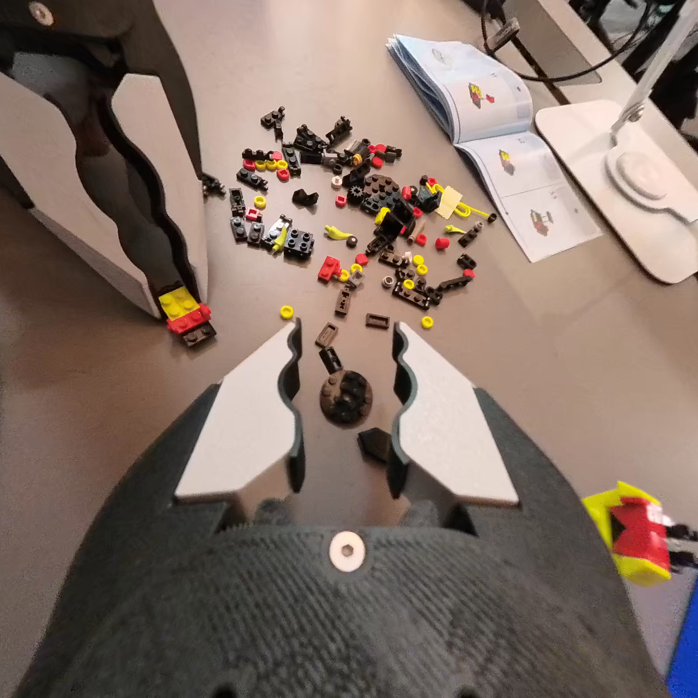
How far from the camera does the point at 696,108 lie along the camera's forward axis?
130.2 cm

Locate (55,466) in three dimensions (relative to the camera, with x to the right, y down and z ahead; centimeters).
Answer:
(-13.6, 5.4, 13.5)

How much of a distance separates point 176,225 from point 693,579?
1.230 ft

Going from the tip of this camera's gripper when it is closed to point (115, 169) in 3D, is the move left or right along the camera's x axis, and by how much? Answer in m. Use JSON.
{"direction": "left", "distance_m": 0.150}

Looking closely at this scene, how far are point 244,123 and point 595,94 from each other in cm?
43.6

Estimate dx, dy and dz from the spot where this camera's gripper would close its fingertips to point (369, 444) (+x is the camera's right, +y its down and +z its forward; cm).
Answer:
(1.1, 6.8, 1.1)

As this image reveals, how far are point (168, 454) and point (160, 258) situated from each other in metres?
0.151

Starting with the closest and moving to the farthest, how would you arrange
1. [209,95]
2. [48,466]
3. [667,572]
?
[667,572], [48,466], [209,95]

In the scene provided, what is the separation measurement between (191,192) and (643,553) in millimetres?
235

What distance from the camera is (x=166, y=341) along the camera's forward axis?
0.163m

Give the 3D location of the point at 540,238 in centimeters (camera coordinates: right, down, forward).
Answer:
(16.9, -9.8, 25.9)

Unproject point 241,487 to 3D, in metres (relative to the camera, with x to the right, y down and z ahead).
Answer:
(-0.023, 0.030, 0.063)

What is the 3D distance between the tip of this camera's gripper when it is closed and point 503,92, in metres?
0.307

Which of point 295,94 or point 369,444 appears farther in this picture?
point 295,94

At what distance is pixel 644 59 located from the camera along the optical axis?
52.18 inches

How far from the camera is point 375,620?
43 millimetres

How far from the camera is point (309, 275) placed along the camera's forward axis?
197 mm

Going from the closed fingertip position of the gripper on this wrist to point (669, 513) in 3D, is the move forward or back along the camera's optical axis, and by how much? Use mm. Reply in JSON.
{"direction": "forward", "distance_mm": 48}

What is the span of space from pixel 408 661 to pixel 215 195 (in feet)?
0.781

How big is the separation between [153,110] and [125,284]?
7.8 centimetres

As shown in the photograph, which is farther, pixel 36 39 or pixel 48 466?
pixel 48 466

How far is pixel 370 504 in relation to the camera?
161 millimetres

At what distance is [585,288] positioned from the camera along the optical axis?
25.3 cm

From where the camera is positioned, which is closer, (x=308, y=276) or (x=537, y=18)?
(x=308, y=276)

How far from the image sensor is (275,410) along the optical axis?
83 mm

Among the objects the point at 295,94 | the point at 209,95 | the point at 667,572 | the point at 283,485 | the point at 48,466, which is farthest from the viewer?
the point at 295,94

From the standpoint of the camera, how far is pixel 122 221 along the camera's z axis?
179 mm
